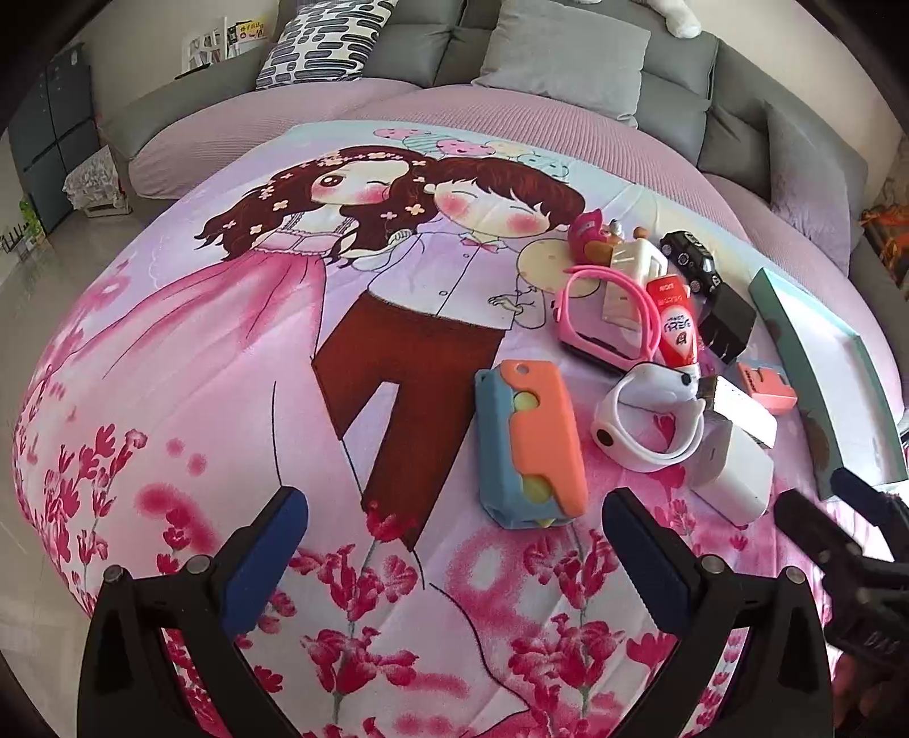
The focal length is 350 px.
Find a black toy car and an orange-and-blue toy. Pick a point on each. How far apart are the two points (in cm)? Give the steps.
Black toy car: at (680, 247), depth: about 23.3 cm
Orange-and-blue toy: at (532, 465), depth: about 12.4 cm
Gap across the image: about 22.3 cm
Depth gap = 23.3 - 12.4 = 10.9 cm
Straight-line distance = sqrt(gap across the image^2 + depth gap^2) = sqrt(22.3^2 + 10.9^2) = 24.8 cm
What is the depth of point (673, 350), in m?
0.165
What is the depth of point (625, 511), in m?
0.092
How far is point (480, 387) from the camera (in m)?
0.151
